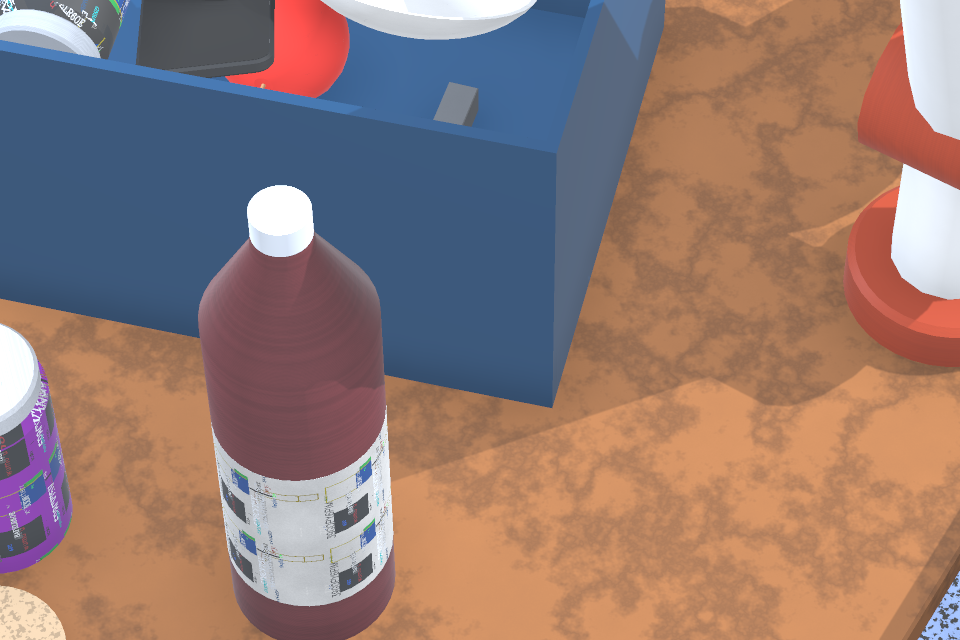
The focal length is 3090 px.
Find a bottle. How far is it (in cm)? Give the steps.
Location: (299, 427)
Opposite edges: (211, 418), (385, 408)
Apparent size = sqrt((385 - 211)^2 + (418 - 408)^2) = 174 px
True size ≈ 8.6 cm
Distance from the camera = focal length * true size / apparent size = 3090 * 8.6 / 174 = 152.7 cm
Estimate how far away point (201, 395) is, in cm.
174.6
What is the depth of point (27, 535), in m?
1.648
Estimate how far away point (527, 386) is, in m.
1.728
